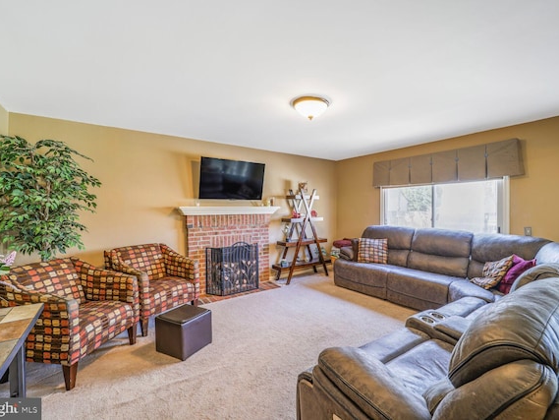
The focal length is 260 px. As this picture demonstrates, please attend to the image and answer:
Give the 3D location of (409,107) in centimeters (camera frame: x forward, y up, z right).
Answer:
(277, 110, 140)

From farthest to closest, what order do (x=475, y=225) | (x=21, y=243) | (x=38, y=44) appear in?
(x=475, y=225) > (x=21, y=243) > (x=38, y=44)

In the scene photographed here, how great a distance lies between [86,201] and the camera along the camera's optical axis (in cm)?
309

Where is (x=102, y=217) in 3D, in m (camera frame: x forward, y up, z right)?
(3.38, -0.10, -2.22)

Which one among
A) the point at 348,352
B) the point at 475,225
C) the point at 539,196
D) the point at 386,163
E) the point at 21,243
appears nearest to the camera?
the point at 348,352

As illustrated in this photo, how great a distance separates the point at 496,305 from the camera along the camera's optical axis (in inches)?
40.0

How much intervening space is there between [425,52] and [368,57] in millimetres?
381

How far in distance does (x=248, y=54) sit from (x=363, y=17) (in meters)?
0.79

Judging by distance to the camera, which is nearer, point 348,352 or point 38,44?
point 348,352

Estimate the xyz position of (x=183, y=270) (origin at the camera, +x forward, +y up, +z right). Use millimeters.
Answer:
(3352, -754, -1207)

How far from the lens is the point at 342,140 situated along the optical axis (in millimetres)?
4151

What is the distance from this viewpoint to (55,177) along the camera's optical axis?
9.08 feet

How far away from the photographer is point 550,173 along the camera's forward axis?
308cm

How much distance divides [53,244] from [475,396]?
3495 mm

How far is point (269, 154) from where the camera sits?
193 inches

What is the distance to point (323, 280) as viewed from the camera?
186 inches

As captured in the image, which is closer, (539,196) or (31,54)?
(31,54)

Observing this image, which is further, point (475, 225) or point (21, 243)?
point (475, 225)

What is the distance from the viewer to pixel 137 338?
108 inches

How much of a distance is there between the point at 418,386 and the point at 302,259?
3966 mm

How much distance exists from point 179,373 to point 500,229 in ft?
13.9

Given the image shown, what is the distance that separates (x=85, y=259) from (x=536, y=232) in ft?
18.4

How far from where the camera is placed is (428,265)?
3.74 meters
